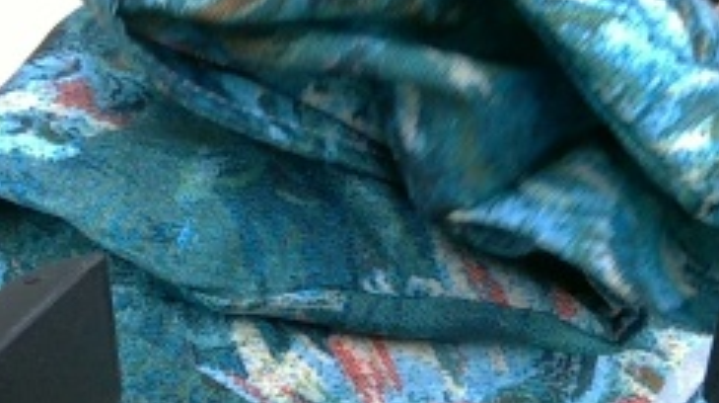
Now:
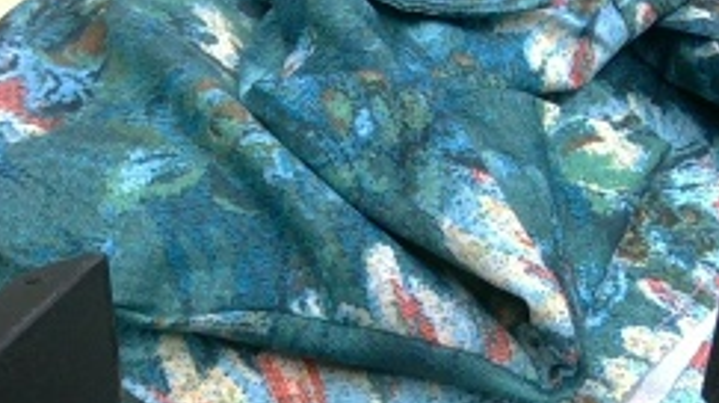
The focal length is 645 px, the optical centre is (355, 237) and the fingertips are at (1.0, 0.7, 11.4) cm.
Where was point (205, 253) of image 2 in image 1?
[277, 238]
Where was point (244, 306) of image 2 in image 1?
[318, 285]
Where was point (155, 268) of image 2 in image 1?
[231, 251]
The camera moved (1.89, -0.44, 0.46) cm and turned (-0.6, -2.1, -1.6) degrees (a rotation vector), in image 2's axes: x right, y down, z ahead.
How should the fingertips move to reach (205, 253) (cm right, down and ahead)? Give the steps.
Same point in image 1: (277, 238)
Lens distortion: small
With the camera's turn undone = (277, 238) rotated by (0.6, 2.1, 1.6) degrees = (301, 229)
Disparity in x = 301 − 205 = 96 px
Pixels from centre = 301 − 355 = -54 px
Depth = (focal length × move right − pixels from centre × move ahead) / disparity = (645 × 1.89 − (-54) × 0.46) / 96 = (1219.05 − (-24.84)) / 96 = 1243.89 / 96 = 13.0 cm
Right of the camera = (x − centre x) × depth / focal length = (205 − 355) × 13.0 / 645 = -3.0 cm
Down from the camera = (y − centre y) × depth / focal length = (253 − 237) × 13.0 / 645 = 0.3 cm
Offset = (right, down, depth) − fingertips = (-3.0, 0.3, 13.0) − (1.0, 0.7, 11.4) = (-4.0, -0.4, 1.6) cm
Between the fingers? no
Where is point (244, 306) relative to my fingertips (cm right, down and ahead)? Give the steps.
Same point in image 1: (318, 285)
Lens distortion: small
With the camera's turn undone = (318, 285) rotated by (0.6, 2.1, 1.6) degrees = (340, 277)
Disparity in x = 340 − 244 = 96 px
Pixels from centre = 340 − 355 = -15 px
Depth = (focal length × move right − pixels from centre × move ahead) / disparity = (645 × 1.89 − (-15) × 0.46) / 96 = (1219.05 − (-6.9)) / 96 = 1225.95 / 96 = 12.8 cm
Right of the camera = (x − centre x) × depth / focal length = (244 − 355) × 12.8 / 645 = -2.2 cm
Down from the camera = (y − centre y) × depth / focal length = (306 − 237) × 12.8 / 645 = 1.4 cm
Offset = (right, down, depth) − fingertips = (-2.2, 1.4, 12.8) − (1.0, 0.7, 11.4) = (-3.2, 0.7, 1.4) cm
Between the fingers? maybe
